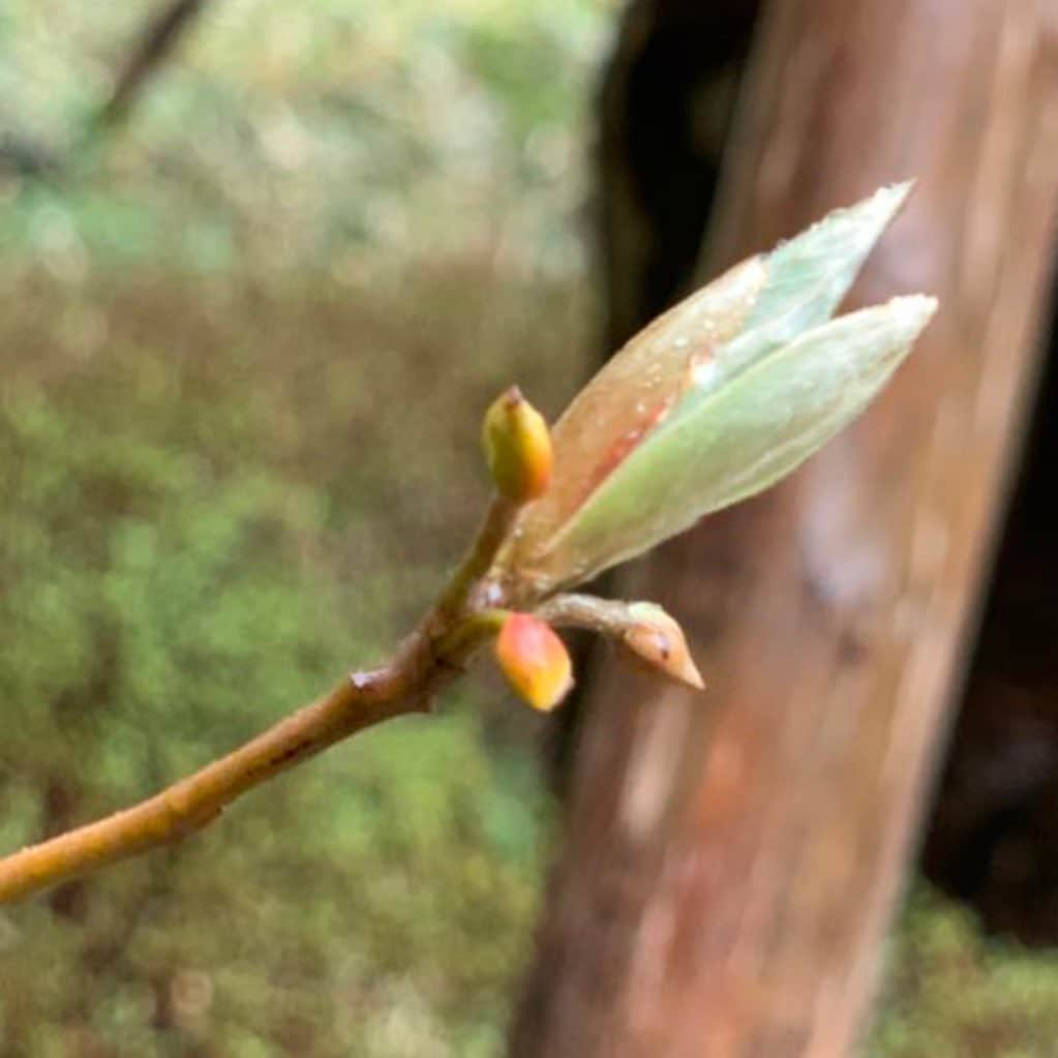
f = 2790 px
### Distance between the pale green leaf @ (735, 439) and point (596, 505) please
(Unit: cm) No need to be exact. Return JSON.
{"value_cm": 1}

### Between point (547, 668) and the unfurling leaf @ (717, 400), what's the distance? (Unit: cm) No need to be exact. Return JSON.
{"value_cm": 2}

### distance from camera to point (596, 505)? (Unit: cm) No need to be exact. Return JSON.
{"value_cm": 15}

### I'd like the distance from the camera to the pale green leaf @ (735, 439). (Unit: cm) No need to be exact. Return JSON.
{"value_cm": 15}

